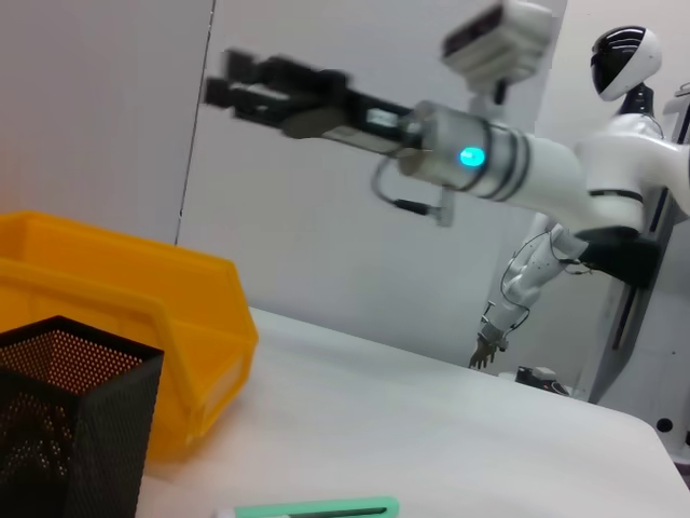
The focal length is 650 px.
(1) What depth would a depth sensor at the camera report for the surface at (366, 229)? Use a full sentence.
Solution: The camera's distance to the surface at (366, 229) comes out to 81.1cm.
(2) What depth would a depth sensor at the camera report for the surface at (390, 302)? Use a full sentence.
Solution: The camera's distance to the surface at (390, 302) comes out to 82.0cm.
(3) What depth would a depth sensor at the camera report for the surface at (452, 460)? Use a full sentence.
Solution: The camera's distance to the surface at (452, 460) comes out to 54.9cm.
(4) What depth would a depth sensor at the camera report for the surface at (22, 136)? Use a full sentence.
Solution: The camera's distance to the surface at (22, 136) comes out to 55.8cm.
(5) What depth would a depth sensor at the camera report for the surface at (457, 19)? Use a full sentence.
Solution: The camera's distance to the surface at (457, 19) comes out to 75.0cm.
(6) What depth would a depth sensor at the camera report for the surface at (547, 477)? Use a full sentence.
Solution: The camera's distance to the surface at (547, 477) comes out to 55.5cm.
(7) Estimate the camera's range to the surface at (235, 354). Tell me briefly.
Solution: Measured from the camera, the surface at (235, 354) is 50.7cm away.
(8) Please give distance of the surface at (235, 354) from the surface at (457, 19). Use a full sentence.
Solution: From the surface at (235, 354) to the surface at (457, 19) it is 47.4cm.
